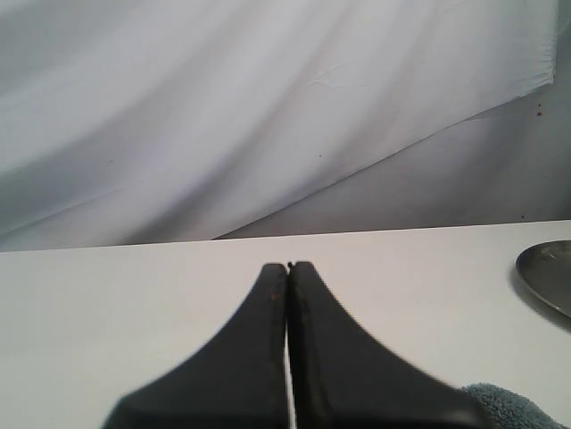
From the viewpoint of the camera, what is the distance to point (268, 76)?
64.2 cm

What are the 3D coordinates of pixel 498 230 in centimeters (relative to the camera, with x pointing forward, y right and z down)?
(57.4, 27.8, 4.6)

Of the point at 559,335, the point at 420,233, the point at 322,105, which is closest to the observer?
the point at 559,335

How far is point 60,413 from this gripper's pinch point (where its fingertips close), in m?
0.28

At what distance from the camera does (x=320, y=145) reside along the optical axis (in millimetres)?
697

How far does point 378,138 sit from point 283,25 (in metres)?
0.23

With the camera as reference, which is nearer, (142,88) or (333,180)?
(142,88)

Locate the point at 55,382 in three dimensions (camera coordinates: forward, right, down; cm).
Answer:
(34.1, -17.5, 14.4)

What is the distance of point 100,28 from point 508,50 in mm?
584

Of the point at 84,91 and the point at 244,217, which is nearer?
the point at 84,91

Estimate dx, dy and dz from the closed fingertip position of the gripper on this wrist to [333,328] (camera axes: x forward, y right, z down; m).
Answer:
(-0.038, 0.008, -0.007)

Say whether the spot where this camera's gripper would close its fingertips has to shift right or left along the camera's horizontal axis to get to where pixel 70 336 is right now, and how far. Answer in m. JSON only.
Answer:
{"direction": "left", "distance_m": 0.191}

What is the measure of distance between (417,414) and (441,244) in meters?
0.52

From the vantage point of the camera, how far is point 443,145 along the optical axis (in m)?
0.72

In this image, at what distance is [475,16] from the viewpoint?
64.4 centimetres

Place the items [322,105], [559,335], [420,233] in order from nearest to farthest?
1. [559,335]
2. [420,233]
3. [322,105]

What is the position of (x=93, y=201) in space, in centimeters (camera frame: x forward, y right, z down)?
(67.7, -29.2, 1.0)

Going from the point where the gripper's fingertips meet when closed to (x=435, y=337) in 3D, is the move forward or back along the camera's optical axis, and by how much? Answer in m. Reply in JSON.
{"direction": "forward", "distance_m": 0.255}

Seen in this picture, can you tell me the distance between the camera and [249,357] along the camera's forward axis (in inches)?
2.77

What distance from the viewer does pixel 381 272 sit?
48.3 centimetres

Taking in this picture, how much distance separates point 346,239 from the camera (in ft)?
1.86

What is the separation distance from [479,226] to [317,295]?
55.6cm

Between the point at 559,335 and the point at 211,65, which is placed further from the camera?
the point at 211,65

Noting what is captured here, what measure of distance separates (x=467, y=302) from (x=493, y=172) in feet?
1.30

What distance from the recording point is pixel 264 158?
695mm

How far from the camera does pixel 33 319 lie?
1.382 ft

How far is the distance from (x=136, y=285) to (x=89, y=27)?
34.6 cm
